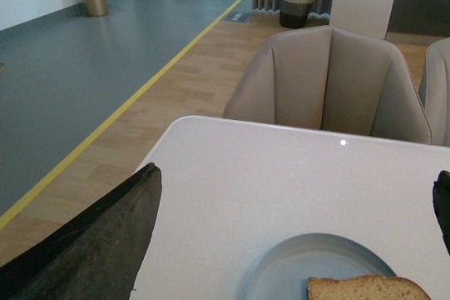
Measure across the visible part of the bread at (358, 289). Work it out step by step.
True size ≈ 12.4 cm
Edge pixels: (307, 289), (421, 289)
Size in pixels = 421 - 307 = 114 px
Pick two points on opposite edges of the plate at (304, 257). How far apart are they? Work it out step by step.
True size ≈ 16.0 cm
Edge pixels: (249, 285), (366, 249)
Size in pixels = √((366 - 249)² + (285 - 249)²) = 122 px
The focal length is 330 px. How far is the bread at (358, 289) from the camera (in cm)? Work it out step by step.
Depth = focal length × true size / size in pixels = 330 × 12.4 / 114 = 35.9 cm
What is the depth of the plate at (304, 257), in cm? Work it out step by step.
Depth = focal length × true size / size in pixels = 330 × 16.0 / 122 = 43.3 cm
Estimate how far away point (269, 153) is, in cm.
66.7
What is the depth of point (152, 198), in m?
0.092
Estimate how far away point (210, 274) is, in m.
0.435
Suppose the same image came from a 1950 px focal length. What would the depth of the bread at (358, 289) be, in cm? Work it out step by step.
Depth = focal length × true size / size in pixels = 1950 × 12.4 / 114 = 212.1 cm
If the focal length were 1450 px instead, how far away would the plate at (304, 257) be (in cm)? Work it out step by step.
Depth = focal length × true size / size in pixels = 1450 × 16.0 / 122 = 190.2 cm
